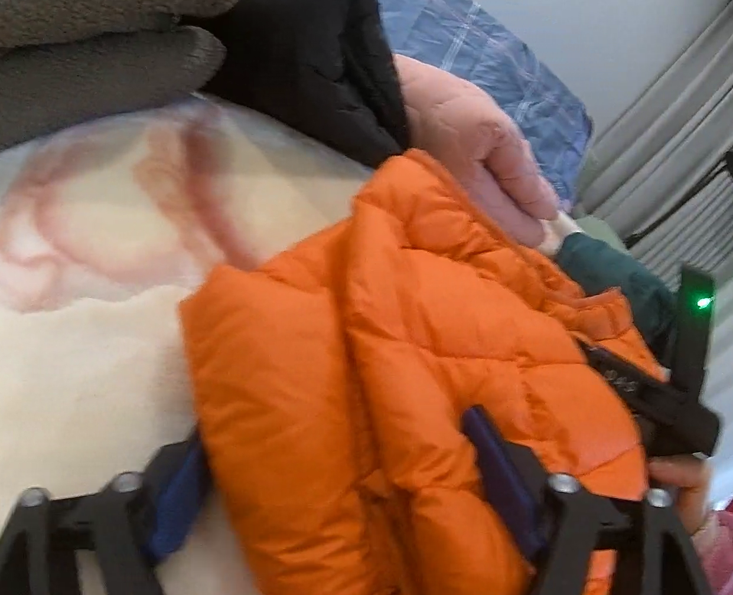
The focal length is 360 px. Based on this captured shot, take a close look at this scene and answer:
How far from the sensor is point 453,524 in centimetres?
7.3

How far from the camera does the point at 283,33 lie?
0.556 feet

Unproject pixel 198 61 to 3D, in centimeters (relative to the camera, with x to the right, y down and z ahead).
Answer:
(-10.5, -15.5, 18.1)

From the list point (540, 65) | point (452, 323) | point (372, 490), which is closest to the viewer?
point (372, 490)

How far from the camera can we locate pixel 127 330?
10.8cm

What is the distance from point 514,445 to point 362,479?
1.68 inches

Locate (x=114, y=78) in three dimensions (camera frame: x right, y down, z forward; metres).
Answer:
(-0.136, -0.125, 0.137)

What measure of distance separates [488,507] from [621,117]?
1.905 metres

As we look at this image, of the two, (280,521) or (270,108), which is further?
(270,108)

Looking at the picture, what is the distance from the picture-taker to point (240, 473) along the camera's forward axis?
0.078m

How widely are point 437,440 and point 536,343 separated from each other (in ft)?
0.227

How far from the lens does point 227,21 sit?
0.591 ft

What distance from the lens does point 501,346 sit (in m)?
0.125

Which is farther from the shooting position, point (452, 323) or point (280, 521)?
point (452, 323)

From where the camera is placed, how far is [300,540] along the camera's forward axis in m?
0.072

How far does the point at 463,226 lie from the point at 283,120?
0.523 feet

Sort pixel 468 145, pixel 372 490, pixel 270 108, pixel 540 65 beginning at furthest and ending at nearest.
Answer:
pixel 540 65 > pixel 468 145 > pixel 270 108 > pixel 372 490

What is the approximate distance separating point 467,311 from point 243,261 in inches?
3.73

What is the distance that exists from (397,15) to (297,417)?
3.371 ft

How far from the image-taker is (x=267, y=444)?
80mm

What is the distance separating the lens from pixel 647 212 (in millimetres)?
1147

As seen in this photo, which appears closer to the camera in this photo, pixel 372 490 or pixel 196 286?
pixel 372 490

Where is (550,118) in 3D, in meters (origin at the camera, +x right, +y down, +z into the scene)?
(0.638, -0.621, 1.027)
